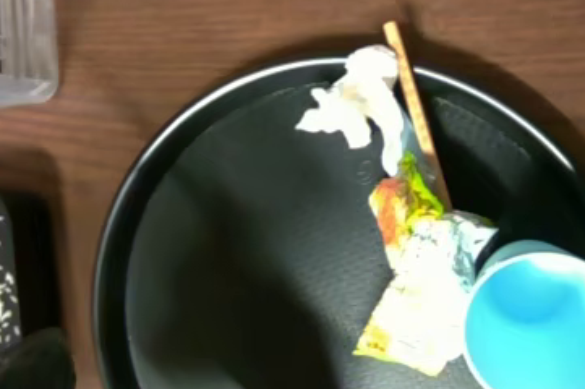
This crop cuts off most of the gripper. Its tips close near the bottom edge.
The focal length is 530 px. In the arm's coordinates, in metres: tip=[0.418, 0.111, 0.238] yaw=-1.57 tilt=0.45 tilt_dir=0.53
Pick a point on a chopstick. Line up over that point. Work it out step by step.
Chopstick: at (392, 31)
Spot straight below the gripper: (427, 226)
Error right in the image ≈ -0.021 m
Error up in the image ≈ 0.110 m
Image right, in the arm's axes = (cos(yaw), sin(yaw)) = (cos(-1.57), sin(-1.57)) = (0.001, -1.000)
Image up, in the arm's axes = (-sin(yaw), cos(yaw)) = (1.000, 0.001)
Move = error right × image right + error up × image up = -0.021 × (0.001, -1.000) + 0.110 × (1.000, 0.001) = (0.110, 0.021) m
Goal = tip + move = (0.418, 0.111) + (0.110, 0.021) = (0.528, 0.132) m
Length of the move = √(0.110² + 0.021²) = 0.112 m
Lined up before moving (within 0.02 m)? 0.112 ≥ 0.02, so no
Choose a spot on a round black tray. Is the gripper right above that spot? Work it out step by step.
Round black tray: at (243, 276)
Spot straight below the gripper: (427, 226)
Error right in the image ≈ -0.128 m
Error up in the image ≈ -0.046 m
Image right, in the arm's axes = (cos(yaw), sin(yaw)) = (cos(-1.57), sin(-1.57)) = (0.001, -1.000)
Image up, in the arm's axes = (-sin(yaw), cos(yaw)) = (1.000, 0.001)
Move = error right × image right + error up × image up = -0.128 × (0.001, -1.000) + (-0.046) × (1.000, 0.001) = (-0.046, 0.128) m
Goal = tip + move = (0.418, 0.111) + (-0.046, 0.128) = (0.372, 0.239) m
Length of the move = √((-0.046)² + 0.128²) = 0.136 m
Lined up (within 0.02 m)? 0.136 ≥ 0.02, so no
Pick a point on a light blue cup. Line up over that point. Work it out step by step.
Light blue cup: at (550, 307)
Spot straight below the gripper: (427, 226)
Error right in the image ≈ 0.070 m
Error up in the image ≈ -0.049 m
Image right, in the arm's axes = (cos(yaw), sin(yaw)) = (cos(-1.57), sin(-1.57)) = (0.001, -1.000)
Image up, in the arm's axes = (-sin(yaw), cos(yaw)) = (1.000, 0.001)
Move = error right × image right + error up × image up = 0.070 × (0.001, -1.000) + (-0.049) × (1.000, 0.001) = (-0.049, -0.070) m
Goal = tip + move = (0.418, 0.111) + (-0.049, -0.070) = (0.369, 0.041) m
Length of the move = √((-0.049)² + (-0.070)²) = 0.085 m
Lined up before moving (within 0.02 m)? 0.085 ≥ 0.02, so no
